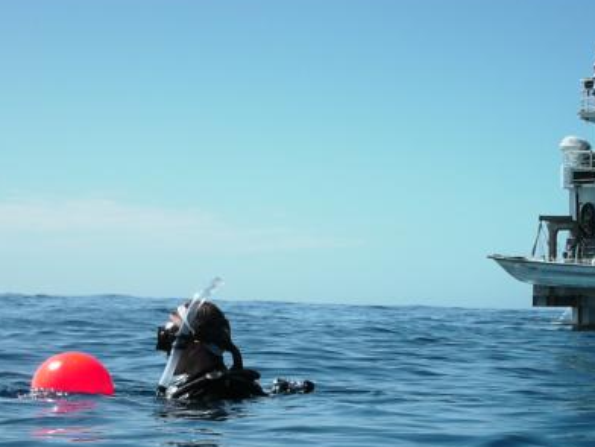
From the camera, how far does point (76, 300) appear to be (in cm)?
4949

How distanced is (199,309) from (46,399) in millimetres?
2007

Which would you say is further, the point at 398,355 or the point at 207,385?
the point at 398,355

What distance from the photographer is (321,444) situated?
8.57 m

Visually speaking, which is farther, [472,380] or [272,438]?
[472,380]

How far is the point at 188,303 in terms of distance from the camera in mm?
11207

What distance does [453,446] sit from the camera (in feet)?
27.9

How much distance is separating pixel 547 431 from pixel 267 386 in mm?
4973

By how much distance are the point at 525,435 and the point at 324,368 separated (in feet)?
26.6

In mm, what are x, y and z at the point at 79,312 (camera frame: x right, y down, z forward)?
(-7067, 2926, 33491)

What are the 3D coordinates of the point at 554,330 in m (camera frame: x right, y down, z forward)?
(8.35, 3.46, 32.14)

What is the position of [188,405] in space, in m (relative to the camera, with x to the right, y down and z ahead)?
(-1.18, 1.97, 10.98)

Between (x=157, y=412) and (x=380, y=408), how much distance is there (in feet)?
8.39

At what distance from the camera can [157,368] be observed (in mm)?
15567

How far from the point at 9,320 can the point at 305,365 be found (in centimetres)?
1303

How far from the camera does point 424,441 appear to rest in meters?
8.81

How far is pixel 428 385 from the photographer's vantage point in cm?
1403

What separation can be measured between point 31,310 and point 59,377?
23.1 m

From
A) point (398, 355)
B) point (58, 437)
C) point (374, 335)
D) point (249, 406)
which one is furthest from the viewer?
point (374, 335)

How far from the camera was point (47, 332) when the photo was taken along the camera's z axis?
76.4 ft

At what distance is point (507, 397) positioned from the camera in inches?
482

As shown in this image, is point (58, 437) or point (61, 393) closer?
point (58, 437)

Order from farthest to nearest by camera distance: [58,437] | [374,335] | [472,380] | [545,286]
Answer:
1. [545,286]
2. [374,335]
3. [472,380]
4. [58,437]
